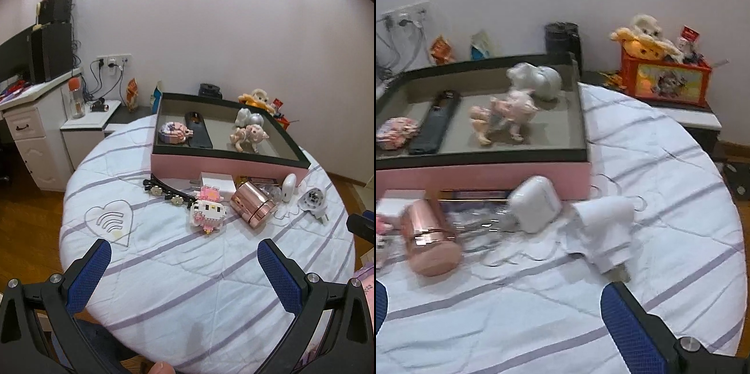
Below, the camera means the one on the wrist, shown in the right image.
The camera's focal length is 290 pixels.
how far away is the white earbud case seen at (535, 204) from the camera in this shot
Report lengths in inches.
That's 9.5 in.
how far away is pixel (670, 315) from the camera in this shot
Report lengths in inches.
That's 7.8 in.
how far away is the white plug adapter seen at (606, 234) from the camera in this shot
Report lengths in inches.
That's 8.3 in.
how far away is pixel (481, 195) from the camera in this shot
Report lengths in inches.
That's 10.4 in.
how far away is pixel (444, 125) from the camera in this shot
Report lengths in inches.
That's 14.0 in.
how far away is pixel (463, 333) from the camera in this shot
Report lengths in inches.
That's 7.3 in.
